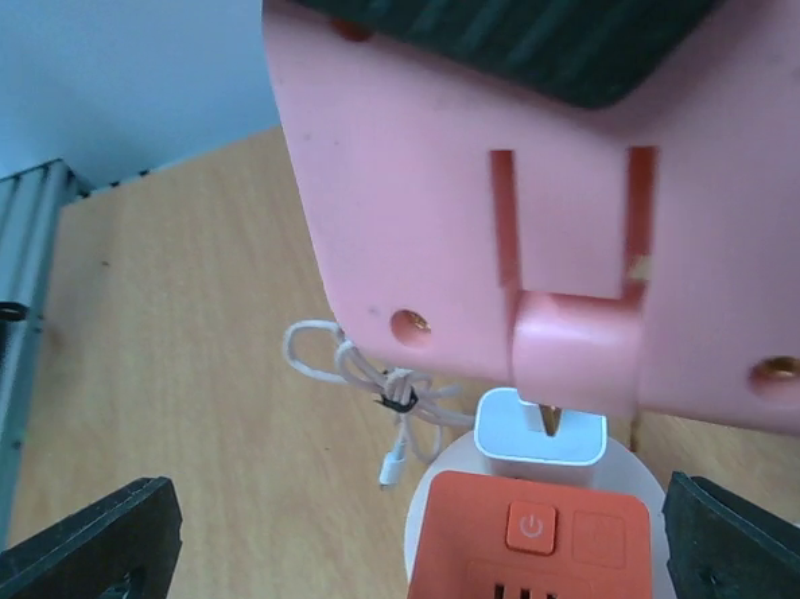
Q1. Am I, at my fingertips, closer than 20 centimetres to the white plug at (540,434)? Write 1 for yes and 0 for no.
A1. 1

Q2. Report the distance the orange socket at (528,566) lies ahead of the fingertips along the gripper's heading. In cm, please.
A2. Looks like 2.2 centimetres.

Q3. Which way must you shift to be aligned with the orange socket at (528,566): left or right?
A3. Pretty sure it's right.

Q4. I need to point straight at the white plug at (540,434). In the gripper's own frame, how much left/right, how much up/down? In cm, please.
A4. Move the gripper 3.9 centimetres right and 3.7 centimetres down.

